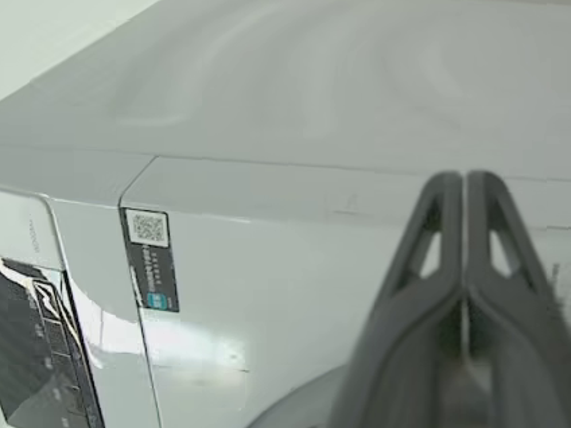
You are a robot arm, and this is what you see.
Q: how far away is the dark sticker at (151,259) from the surface at (550,218)
Give it in centimetres. Return JSON.
A: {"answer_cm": 20.9}
Q: Which one is less deep in the scene, the surface at (550,218) or the surface at (51,304)? Return JSON.
A: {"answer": "surface at (550,218)"}
Q: Estimate, in the real 3D scene, the distance from the surface at (175,168) to the surface at (353,32). Give it in centimetres. Return JSON.
A: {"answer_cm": 28.3}
Q: Find the distance between the dark sticker at (151,259) and the camera. Give it in centimetres. Return JSON.
A: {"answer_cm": 37.9}
Q: How far into the scene is the surface at (175,168), counting from the camera? Give it in centimetres. Return JSON.
A: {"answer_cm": 39.3}
